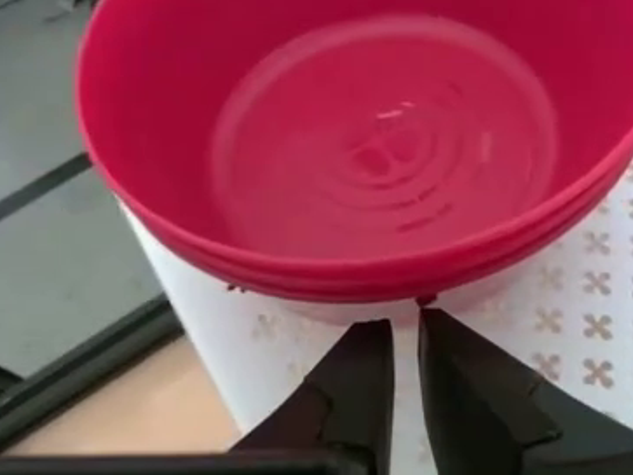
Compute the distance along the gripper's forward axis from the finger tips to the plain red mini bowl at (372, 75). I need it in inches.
About 2.2 inches.
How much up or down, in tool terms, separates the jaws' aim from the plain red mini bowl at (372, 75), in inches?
Around 1.7 inches up, I think.
